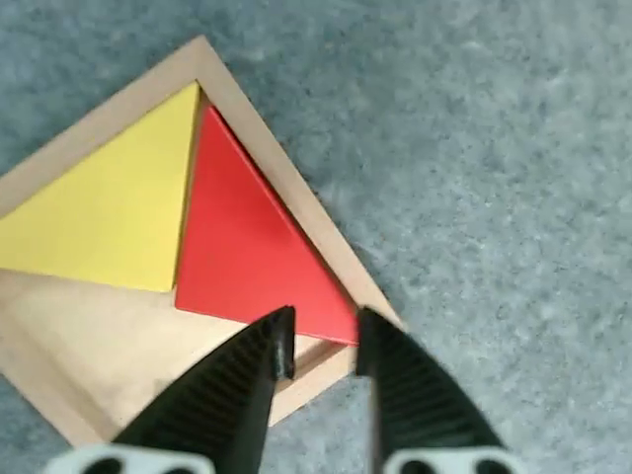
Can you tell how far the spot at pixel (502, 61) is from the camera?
15.8 cm.
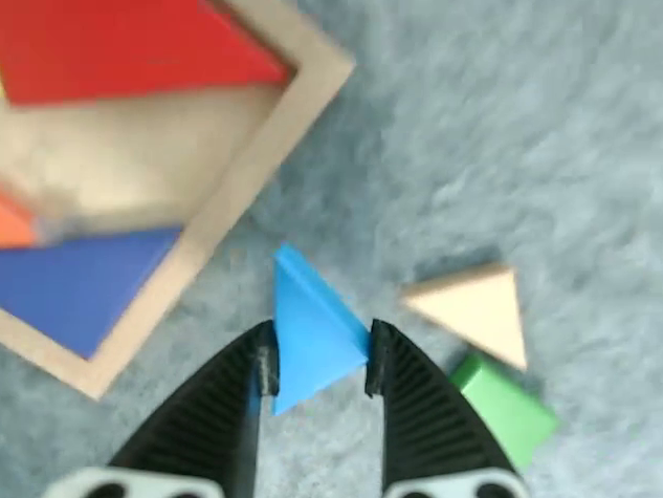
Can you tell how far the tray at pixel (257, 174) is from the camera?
12.7 cm.
